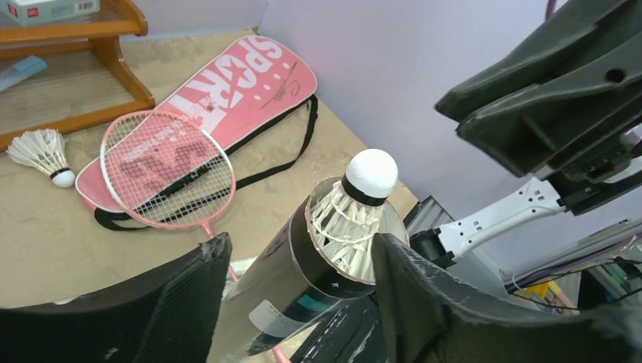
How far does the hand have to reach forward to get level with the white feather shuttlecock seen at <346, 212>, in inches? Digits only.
0.9
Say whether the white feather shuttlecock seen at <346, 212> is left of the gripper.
no
